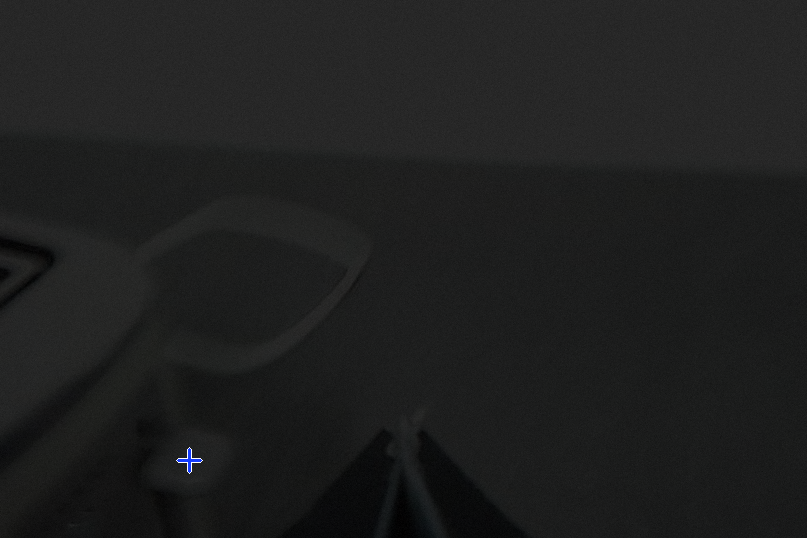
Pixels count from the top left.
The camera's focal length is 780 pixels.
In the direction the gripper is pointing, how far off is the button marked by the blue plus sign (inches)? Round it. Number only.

5

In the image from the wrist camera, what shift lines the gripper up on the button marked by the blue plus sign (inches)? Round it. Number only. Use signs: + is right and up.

(-3, -4)

